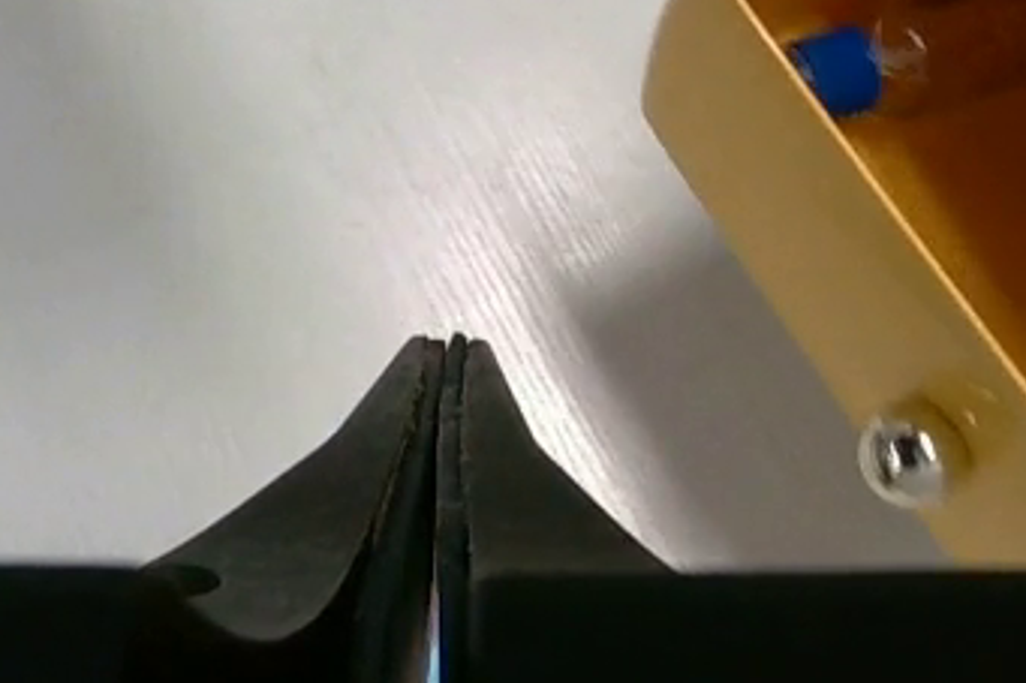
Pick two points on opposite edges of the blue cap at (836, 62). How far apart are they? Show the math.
True span ~ 2.2 cm
Endpoints: (826, 31), (855, 116)
Span in the image = sqrt((855 - 826)**2 + (116 - 31)**2) = 90 px
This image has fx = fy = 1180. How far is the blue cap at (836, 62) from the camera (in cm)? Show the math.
Distance = focal length * true span / span in the image = 1180 * 2.2 / 90 = 28.8 cm
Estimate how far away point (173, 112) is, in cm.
41.3
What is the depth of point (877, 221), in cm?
23.6
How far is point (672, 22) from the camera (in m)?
0.27
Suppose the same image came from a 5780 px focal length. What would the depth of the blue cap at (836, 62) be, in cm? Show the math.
Distance = focal length * true span / span in the image = 5780 * 2.2 / 90 = 141.3 cm
